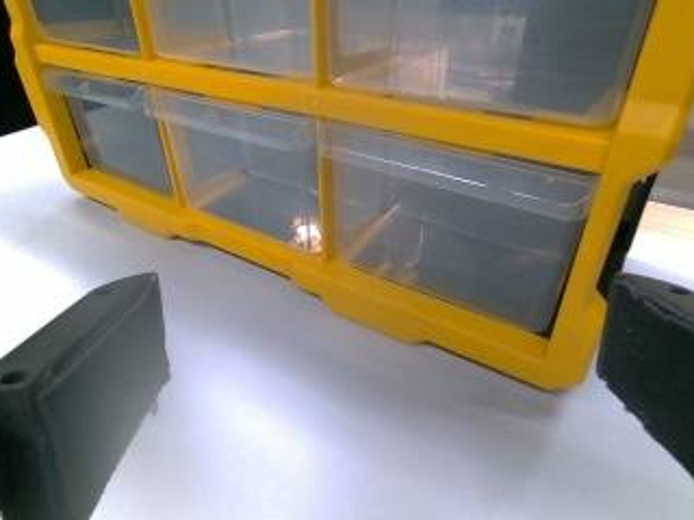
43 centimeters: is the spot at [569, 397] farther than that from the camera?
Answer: nope
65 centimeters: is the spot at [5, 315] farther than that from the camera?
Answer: nope
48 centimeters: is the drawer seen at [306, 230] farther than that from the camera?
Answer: nope
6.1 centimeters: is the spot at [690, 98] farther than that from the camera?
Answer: yep
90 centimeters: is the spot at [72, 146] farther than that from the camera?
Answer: nope
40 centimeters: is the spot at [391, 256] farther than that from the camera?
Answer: nope
